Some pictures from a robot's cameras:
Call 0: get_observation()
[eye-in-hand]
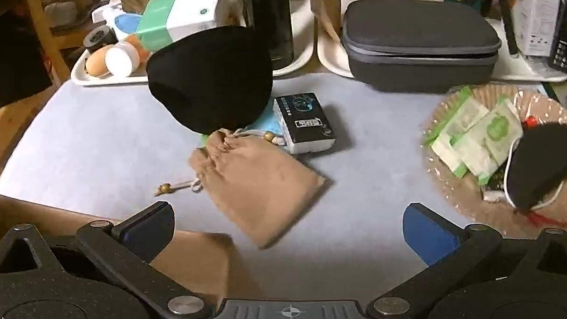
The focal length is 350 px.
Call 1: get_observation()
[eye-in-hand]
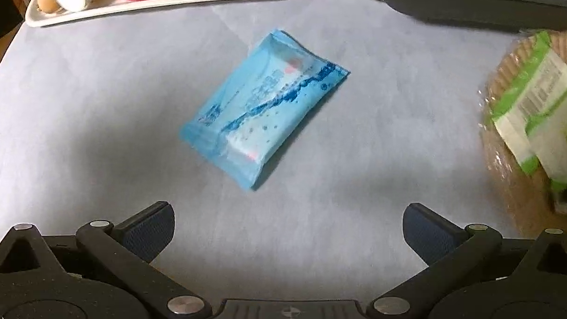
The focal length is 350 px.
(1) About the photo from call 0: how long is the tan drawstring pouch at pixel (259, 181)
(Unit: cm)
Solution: Maybe 13.1 cm.
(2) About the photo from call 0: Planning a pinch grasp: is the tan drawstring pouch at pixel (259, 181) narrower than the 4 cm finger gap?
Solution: No.
